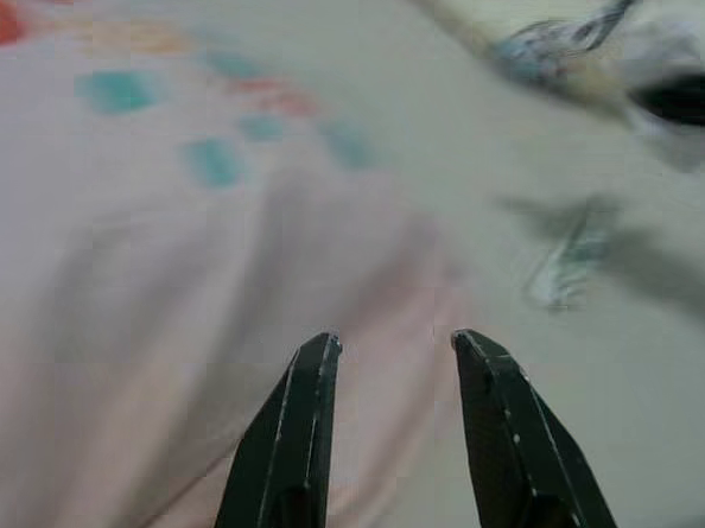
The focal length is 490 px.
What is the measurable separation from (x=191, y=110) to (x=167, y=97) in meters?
0.011

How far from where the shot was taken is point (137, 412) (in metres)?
0.166

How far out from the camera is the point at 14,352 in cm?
14.1

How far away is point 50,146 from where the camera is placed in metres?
0.171

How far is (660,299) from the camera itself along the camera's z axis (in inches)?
14.10

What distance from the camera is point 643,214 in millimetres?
433

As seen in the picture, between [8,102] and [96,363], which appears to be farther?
[8,102]

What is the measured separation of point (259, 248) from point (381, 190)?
9.1 centimetres

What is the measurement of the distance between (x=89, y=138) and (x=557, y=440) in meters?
0.181

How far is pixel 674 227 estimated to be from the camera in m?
0.423

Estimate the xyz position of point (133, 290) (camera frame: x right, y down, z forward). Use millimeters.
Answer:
(-75, 9, 166)

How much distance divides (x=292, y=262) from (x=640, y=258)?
313 mm

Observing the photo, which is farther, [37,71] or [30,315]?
[37,71]

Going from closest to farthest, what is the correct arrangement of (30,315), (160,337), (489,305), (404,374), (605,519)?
1. (605,519)
2. (30,315)
3. (160,337)
4. (404,374)
5. (489,305)

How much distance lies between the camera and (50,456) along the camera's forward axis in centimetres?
14.7

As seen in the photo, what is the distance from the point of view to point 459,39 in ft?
2.334

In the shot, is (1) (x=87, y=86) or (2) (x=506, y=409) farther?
(1) (x=87, y=86)

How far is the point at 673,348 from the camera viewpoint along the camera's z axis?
12.93 inches

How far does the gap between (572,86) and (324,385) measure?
0.584 metres

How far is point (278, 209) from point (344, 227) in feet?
0.139

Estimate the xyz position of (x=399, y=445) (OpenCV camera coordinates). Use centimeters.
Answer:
(2.4, 9.5, 24.9)

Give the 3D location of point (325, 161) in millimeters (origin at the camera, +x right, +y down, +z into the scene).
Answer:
(-13, -50, 238)

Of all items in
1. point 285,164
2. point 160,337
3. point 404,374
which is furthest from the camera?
point 404,374
